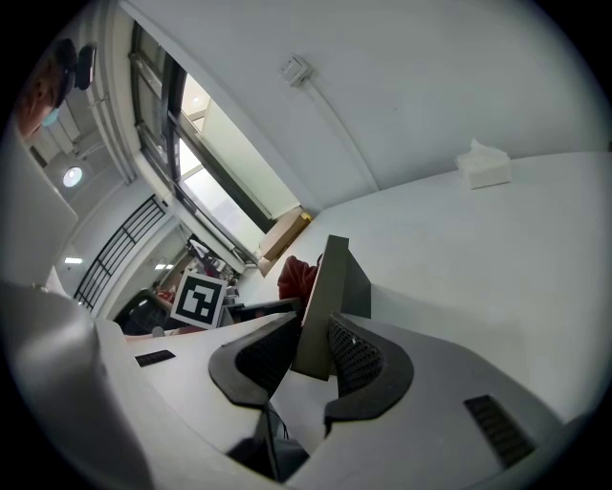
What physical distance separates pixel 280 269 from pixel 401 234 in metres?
0.392

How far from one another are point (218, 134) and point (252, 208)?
821 mm

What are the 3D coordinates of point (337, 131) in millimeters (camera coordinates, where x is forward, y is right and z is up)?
(415, 93, 373)

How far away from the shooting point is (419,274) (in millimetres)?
180

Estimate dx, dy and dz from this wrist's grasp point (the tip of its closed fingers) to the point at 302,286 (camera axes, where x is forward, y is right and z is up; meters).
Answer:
(0.110, -0.004, -0.017)

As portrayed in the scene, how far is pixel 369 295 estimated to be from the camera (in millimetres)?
205

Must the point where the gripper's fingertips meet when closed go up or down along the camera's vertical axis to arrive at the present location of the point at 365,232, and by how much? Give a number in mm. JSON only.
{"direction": "up", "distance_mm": 77}

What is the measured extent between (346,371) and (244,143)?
4.650 feet

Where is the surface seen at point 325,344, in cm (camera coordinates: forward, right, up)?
(9.9, 1.3, -8.1)

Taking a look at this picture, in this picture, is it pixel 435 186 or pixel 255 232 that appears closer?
pixel 435 186

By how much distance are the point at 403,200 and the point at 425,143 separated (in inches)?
7.84

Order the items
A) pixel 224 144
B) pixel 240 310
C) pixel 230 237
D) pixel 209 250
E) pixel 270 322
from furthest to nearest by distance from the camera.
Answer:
1. pixel 209 250
2. pixel 230 237
3. pixel 224 144
4. pixel 240 310
5. pixel 270 322

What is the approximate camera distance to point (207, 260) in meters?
2.857

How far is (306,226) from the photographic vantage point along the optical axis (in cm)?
68.3

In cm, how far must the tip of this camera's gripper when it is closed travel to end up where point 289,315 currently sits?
1.1

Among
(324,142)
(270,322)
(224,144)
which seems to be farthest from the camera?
(224,144)

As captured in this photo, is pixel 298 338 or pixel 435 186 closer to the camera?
pixel 298 338

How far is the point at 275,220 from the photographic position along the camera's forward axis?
1.600 m

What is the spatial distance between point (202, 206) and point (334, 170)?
2.848 metres

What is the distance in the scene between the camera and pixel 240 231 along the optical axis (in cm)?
279.0

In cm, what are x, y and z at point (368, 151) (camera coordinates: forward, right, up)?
(41.4, 19.6, 29.9)

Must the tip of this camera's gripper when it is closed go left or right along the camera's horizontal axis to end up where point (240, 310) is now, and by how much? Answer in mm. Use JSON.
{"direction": "left", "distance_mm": 83}

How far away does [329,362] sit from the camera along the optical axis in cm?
9.1

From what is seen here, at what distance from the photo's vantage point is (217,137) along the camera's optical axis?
3.485 feet

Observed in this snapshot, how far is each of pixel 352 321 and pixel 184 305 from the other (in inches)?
7.48

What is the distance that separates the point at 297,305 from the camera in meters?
0.208

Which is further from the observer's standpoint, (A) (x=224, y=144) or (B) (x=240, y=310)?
(A) (x=224, y=144)
